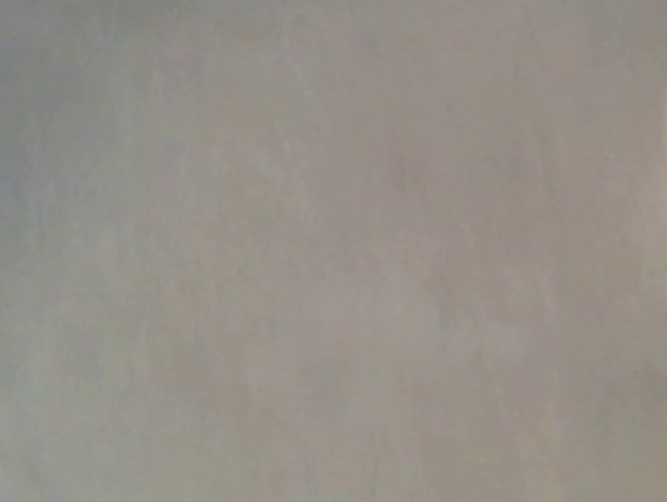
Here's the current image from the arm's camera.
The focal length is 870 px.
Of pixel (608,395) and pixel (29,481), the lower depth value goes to pixel (608,395).
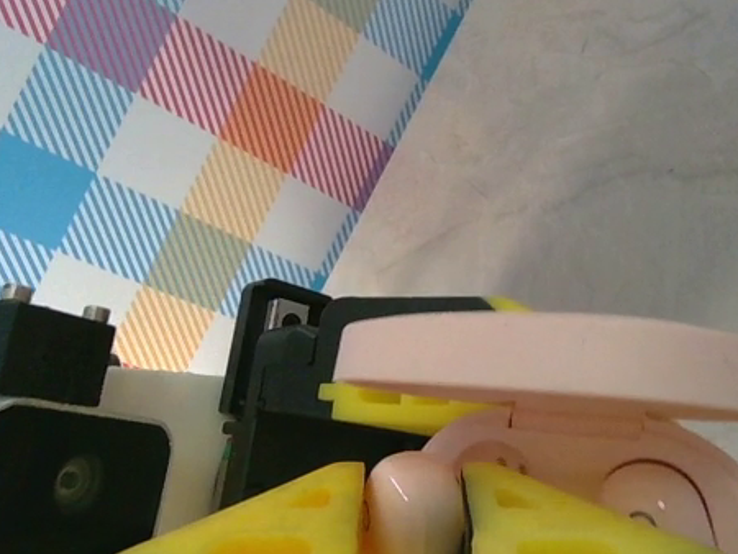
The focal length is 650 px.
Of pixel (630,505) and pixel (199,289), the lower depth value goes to pixel (630,505).
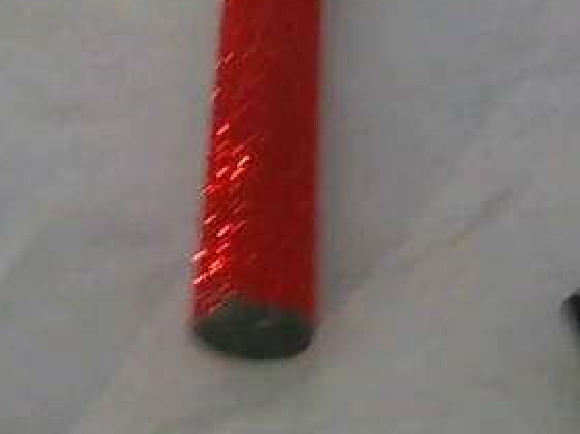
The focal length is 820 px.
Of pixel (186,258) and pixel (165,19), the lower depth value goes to pixel (186,258).
